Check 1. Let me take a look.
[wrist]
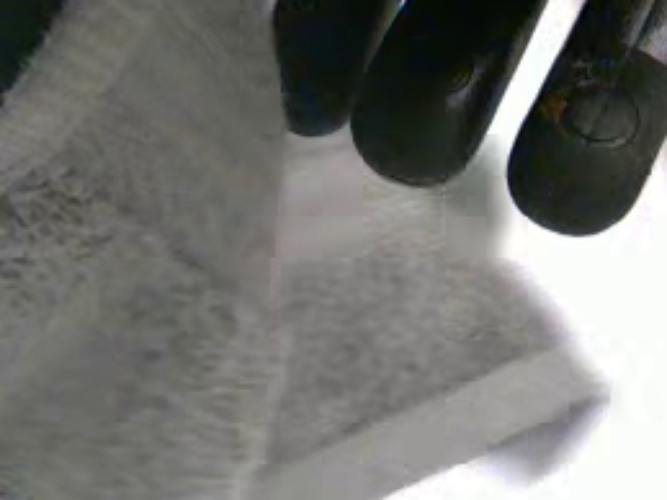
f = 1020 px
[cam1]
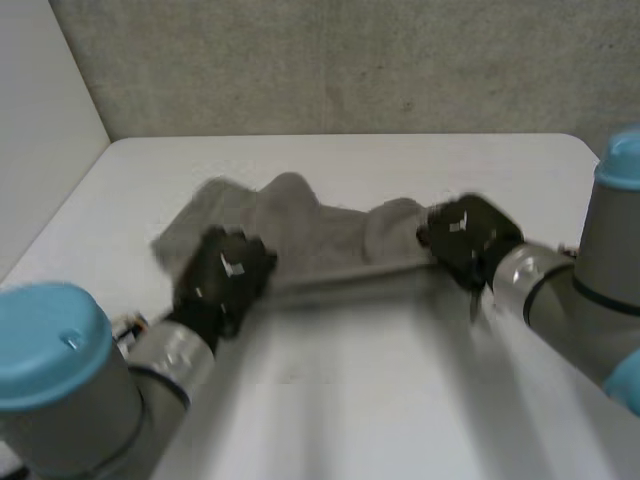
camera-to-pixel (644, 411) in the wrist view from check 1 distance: 0.477 meters
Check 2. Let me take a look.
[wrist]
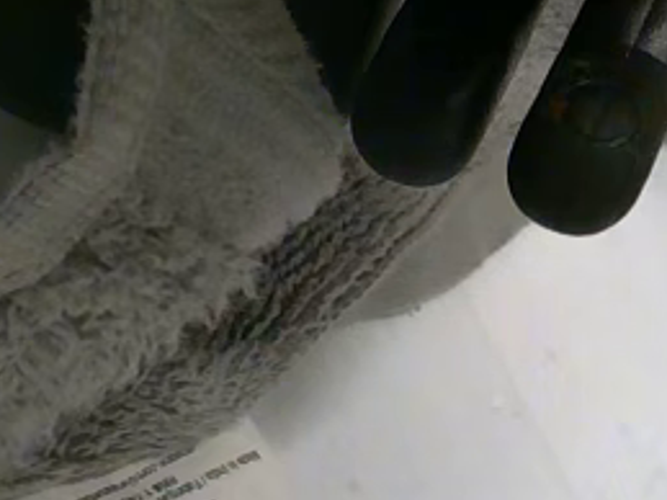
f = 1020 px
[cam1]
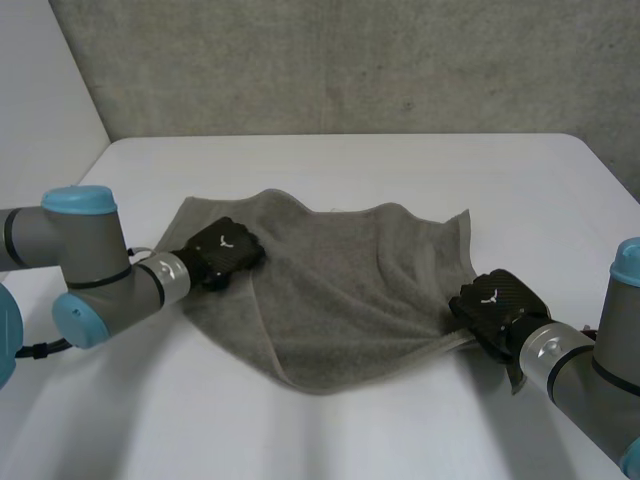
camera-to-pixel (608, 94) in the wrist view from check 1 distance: 0.111 meters
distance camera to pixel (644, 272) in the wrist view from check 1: 0.556 meters
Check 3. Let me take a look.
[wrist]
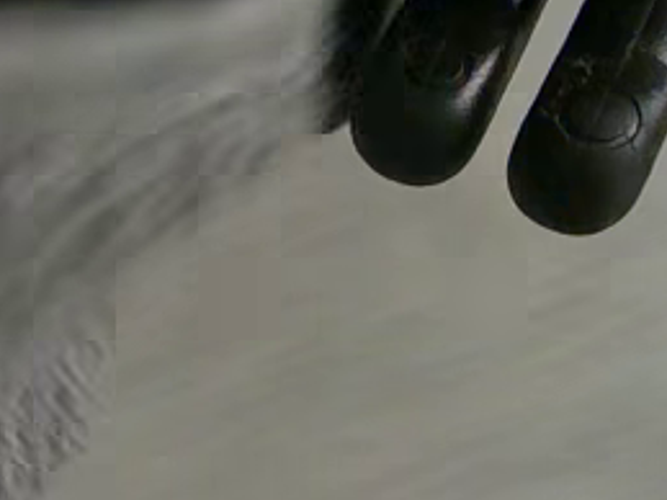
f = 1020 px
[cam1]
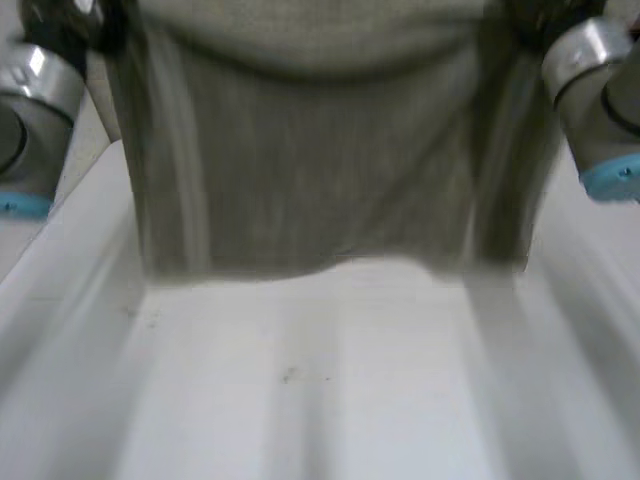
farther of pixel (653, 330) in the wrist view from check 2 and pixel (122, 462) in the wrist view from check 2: pixel (653, 330) in the wrist view from check 2
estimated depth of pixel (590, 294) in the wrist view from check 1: 0.490 meters
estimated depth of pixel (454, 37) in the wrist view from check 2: 0.122 meters
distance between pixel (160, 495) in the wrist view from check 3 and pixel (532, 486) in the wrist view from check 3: 0.196 meters
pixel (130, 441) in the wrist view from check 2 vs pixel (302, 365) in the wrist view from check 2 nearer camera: pixel (130, 441) in the wrist view from check 2
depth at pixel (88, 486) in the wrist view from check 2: 0.143 meters
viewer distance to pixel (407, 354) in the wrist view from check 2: 0.196 meters
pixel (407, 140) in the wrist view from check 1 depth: 0.124 meters
